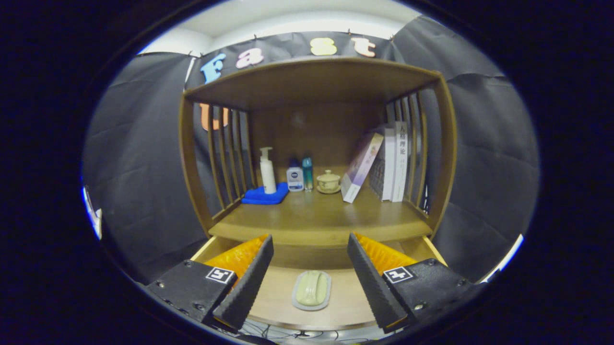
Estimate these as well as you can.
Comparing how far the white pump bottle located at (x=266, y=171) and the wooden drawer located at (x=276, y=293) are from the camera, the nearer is the wooden drawer.
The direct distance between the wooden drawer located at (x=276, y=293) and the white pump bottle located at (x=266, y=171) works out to 442 mm.
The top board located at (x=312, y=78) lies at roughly 291 mm from the camera.
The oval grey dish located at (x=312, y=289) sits 252 mm from the camera.
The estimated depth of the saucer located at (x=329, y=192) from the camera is 551 mm.
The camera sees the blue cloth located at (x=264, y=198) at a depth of 502 mm.
